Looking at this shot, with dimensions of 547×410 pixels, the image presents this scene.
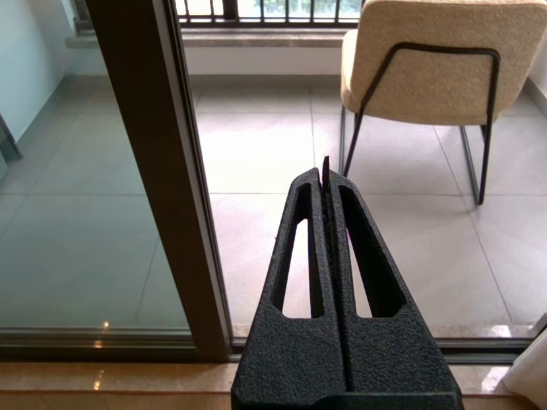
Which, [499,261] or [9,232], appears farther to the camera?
[499,261]

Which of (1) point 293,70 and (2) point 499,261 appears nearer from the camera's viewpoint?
(2) point 499,261

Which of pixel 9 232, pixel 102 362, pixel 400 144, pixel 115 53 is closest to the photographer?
pixel 115 53

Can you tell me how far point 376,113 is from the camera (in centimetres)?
145.8

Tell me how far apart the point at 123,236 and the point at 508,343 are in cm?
101.4

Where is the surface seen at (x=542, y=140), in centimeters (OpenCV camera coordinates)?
(121.6, -29.4, 189.9)

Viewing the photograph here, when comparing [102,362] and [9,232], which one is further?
[102,362]

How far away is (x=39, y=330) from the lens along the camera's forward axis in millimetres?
1091

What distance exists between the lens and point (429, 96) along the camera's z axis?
1336 millimetres

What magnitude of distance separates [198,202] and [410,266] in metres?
0.94

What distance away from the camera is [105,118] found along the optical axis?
0.59m

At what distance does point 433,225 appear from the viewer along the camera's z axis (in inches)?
61.62

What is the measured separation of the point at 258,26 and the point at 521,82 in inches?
55.14

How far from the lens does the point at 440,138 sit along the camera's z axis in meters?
1.94

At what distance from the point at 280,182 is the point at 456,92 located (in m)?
0.75

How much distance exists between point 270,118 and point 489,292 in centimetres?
124.2

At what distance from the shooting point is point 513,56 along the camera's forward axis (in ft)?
3.86

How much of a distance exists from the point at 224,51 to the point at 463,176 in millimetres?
1304

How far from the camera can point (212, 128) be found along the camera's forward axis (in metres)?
2.05

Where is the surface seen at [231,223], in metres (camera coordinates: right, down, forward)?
(-0.161, 0.071, 1.635)

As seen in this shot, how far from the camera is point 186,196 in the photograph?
2.166 feet

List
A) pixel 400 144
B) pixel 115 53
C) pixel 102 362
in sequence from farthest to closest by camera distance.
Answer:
1. pixel 400 144
2. pixel 102 362
3. pixel 115 53

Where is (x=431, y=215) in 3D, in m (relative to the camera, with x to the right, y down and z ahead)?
(0.593, 0.043, 1.601)
